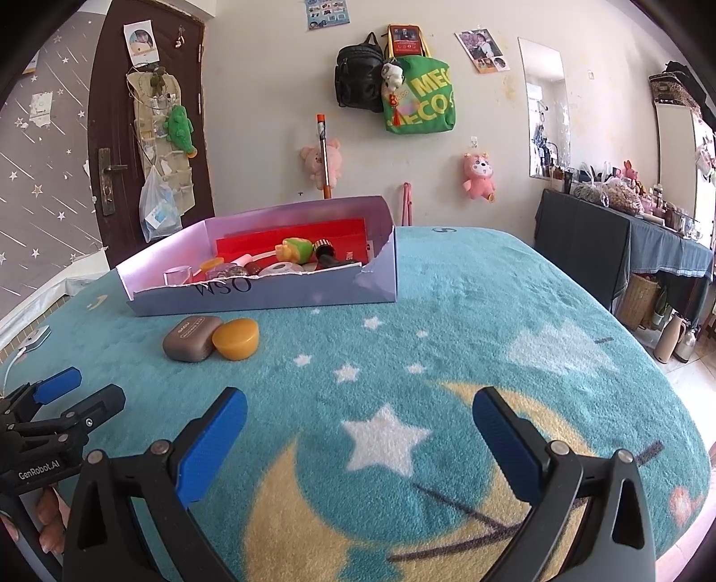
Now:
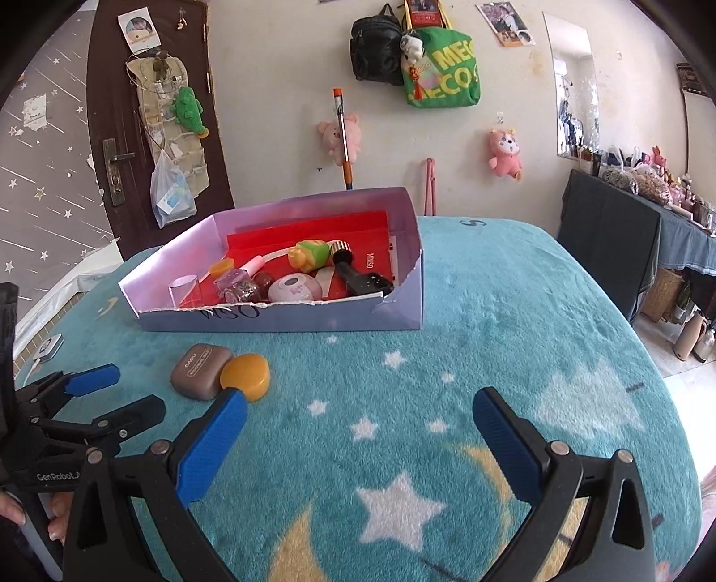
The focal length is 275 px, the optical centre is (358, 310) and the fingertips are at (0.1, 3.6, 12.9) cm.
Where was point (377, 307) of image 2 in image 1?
[357, 277]
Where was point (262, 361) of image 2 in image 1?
[252, 322]
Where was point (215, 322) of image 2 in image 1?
[208, 299]
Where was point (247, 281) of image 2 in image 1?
[238, 268]
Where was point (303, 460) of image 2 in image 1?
[289, 400]
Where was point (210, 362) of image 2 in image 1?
[203, 328]
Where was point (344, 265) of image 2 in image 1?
[326, 256]
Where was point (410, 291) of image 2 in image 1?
[385, 264]
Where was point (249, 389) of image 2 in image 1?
[239, 345]
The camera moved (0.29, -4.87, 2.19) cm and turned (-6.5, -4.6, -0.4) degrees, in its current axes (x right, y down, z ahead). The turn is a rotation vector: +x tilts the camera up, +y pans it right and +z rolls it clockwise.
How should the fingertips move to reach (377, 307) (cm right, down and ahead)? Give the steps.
Match in image 1: (357, 277)
Lens distortion: small
Without the rotation = (357, 277) rotated by (6.5, 4.6, 0.4) degrees = (380, 245)
Shift in y = 245 - 307 = -62 px
Pixels from centre = 245 - 310 = -65 px
Depth = (focal length * move down - pixels from centre * move ahead) / shift = (275 * (-4.87) - (-65) * 2.19) / (-62) = (-1339.25 - (-142.35)) / (-62) = -1196.9 / (-62) = 19.3 cm
Right of the camera = (x - centre x) * depth / focal length = (377 - 358) * 19.3 / 275 = 1.3 cm
Down from the camera = (y - centre y) * depth / focal length = (307 - 310) * 19.3 / 275 = -0.2 cm
From the fingertips = (right, down, depth) - fingertips = (1.3, -0.2, 19.3) - (0.1, 3.6, 12.9) = (1.2, -3.8, 6.4) cm
Between the fingers? no
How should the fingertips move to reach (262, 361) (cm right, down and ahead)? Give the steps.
Match in image 1: (252, 322)
Lens distortion: small
Without the rotation = (252, 322) rotated by (6.5, 4.6, 0.4) degrees = (277, 290)
Shift in y = 290 - 361 = -71 px
Pixels from centre = 290 - 310 = -20 px
Depth = (focal length * move down - pixels from centre * move ahead) / shift = (275 * (-4.87) - (-20) * 2.19) / (-71) = (-1339.25 - (-43.8)) / (-71) = -1295.45 / (-71) = 18.2 cm
Right of the camera ~ -6.8 cm
Down from the camera ~ 3.5 cm
From the fingertips = (right, down, depth) - fingertips = (-6.8, 3.5, 18.2) - (0.1, 3.6, 12.9) = (-6.9, -0.1, 5.3) cm
Between the fingers? no
